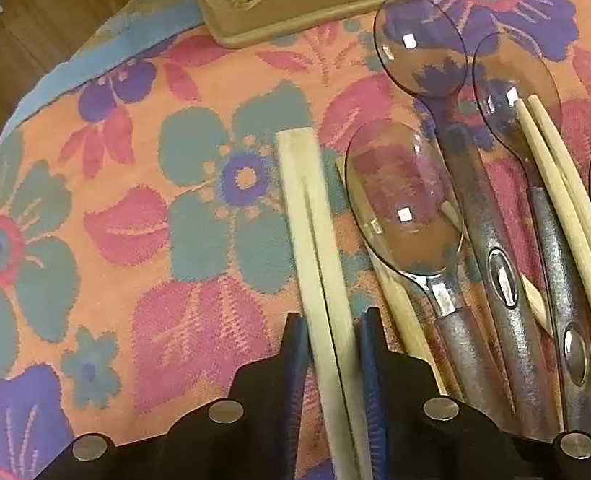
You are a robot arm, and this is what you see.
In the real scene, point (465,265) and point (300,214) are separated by 0.056 m, point to point.
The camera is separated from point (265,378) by 0.092 m.
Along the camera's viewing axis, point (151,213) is 0.156 m out.
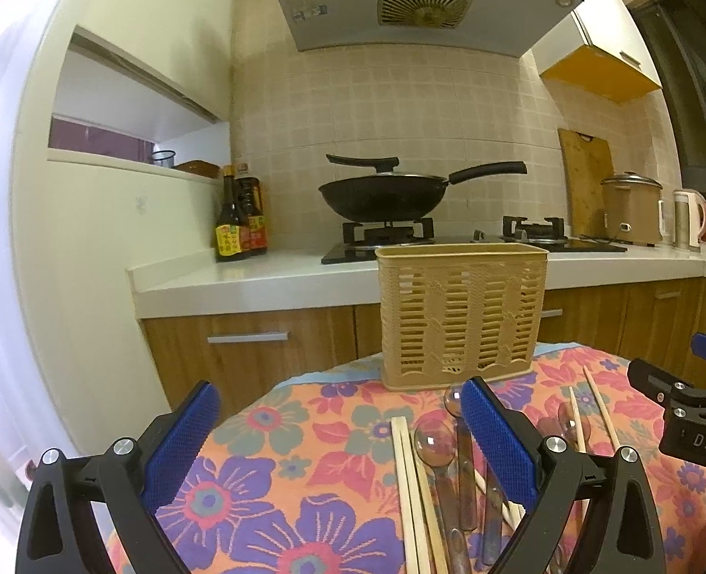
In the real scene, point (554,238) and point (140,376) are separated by 0.992 m, point to point.
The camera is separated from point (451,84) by 0.893 m.
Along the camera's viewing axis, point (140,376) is 0.440 m out.
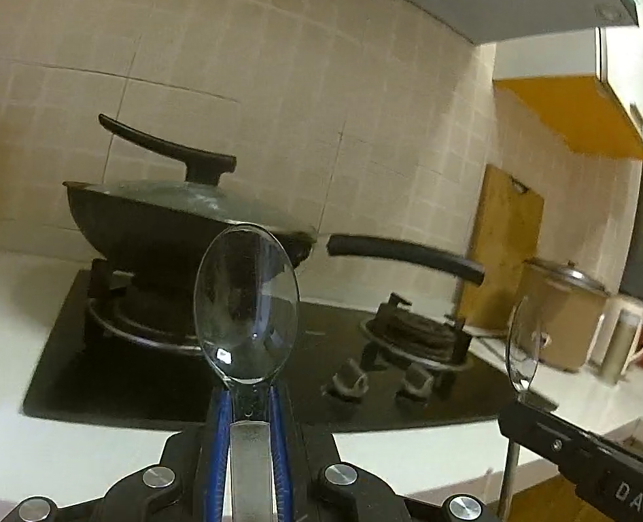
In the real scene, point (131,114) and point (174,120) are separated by 0.083 m, point to point.
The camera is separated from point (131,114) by 0.651 m.
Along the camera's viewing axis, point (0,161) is 0.549 m out.
